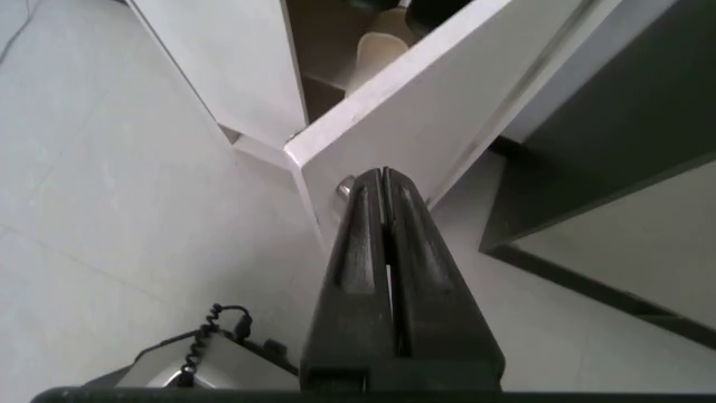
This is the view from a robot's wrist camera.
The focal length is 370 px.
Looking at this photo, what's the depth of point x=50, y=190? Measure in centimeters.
Around 105.7 cm.
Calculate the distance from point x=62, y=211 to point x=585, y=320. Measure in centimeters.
Around 146.3 cm.
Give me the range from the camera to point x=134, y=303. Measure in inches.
Around 39.0 in.
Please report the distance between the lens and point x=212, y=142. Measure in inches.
Around 42.5 in.
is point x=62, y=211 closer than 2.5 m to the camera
Yes.
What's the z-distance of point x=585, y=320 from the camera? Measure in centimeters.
Around 96.2 cm.
